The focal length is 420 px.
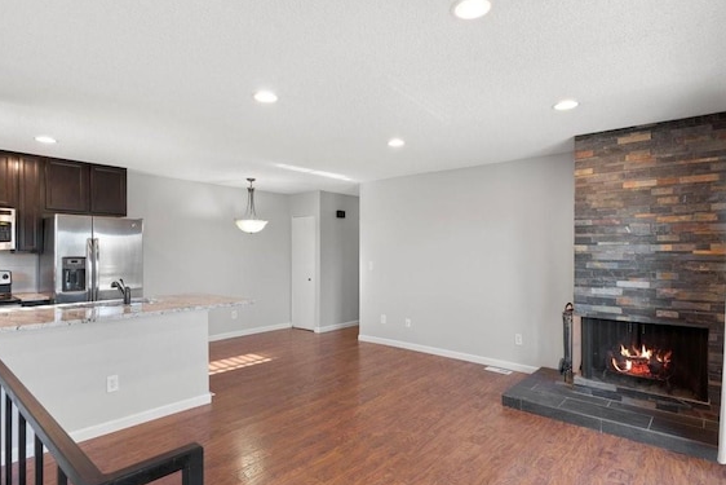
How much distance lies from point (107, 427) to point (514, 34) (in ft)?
12.4

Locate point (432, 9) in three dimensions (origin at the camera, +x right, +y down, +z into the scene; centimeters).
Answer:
(31, -103, 189)

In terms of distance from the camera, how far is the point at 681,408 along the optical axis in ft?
11.0

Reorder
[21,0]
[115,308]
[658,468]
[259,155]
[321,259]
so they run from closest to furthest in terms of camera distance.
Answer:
1. [21,0]
2. [658,468]
3. [115,308]
4. [259,155]
5. [321,259]

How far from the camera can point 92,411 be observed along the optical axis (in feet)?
10.2

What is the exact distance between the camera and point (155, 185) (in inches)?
227

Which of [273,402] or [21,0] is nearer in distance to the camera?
[21,0]

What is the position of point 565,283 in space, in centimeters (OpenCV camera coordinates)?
(214, 44, 452)

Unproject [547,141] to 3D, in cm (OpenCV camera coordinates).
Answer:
(176, -96, 408)

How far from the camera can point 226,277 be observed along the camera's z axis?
661 centimetres

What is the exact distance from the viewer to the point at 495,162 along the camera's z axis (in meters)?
5.01

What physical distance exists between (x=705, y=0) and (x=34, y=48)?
127 inches

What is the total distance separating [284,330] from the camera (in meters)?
7.22

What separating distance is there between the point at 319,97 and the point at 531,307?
3.34 meters

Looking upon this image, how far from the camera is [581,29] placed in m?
2.06

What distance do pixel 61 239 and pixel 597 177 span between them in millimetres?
5325

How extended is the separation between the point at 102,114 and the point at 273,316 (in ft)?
15.3

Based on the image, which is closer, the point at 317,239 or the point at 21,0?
the point at 21,0

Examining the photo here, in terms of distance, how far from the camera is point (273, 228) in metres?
7.30

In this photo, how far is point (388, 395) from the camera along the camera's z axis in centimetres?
401

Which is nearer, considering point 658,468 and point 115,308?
point 658,468

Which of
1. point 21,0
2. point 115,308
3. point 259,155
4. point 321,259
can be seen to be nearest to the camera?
point 21,0

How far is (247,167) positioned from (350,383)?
283 centimetres
